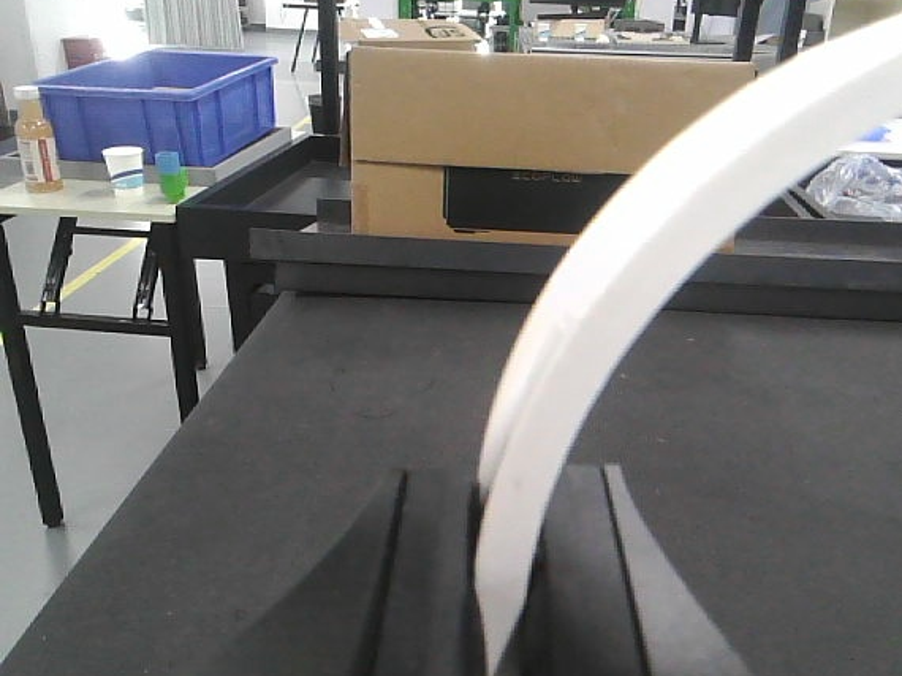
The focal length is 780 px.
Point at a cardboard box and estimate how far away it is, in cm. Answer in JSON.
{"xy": [480, 148], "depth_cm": 91.2}
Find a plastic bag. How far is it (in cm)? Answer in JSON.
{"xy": [856, 187], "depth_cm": 166.0}
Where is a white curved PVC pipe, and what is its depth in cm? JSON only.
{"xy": [712, 179], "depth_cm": 7.8}
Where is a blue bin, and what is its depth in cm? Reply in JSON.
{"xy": [201, 105], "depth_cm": 151.1}
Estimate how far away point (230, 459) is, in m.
0.655
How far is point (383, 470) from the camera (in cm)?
64.3
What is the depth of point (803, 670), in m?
0.475
